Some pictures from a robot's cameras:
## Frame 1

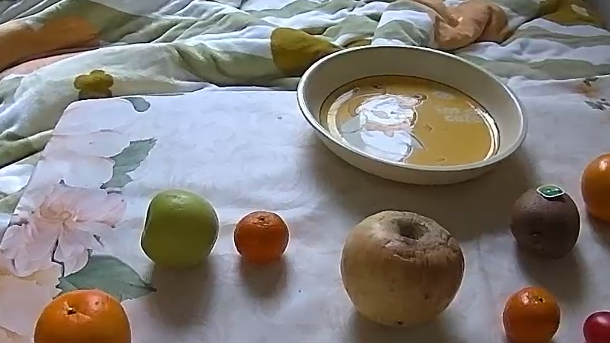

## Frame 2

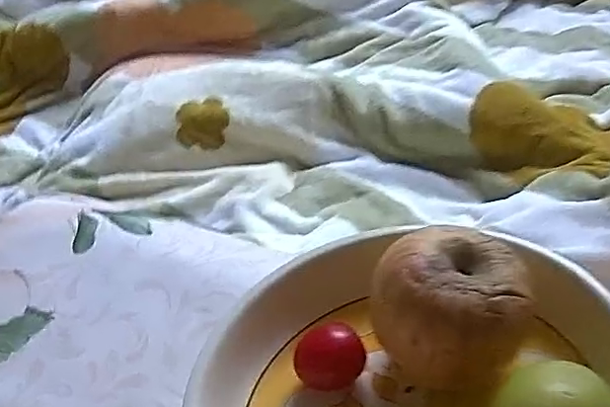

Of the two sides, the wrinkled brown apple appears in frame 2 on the right.
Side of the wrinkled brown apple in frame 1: right.
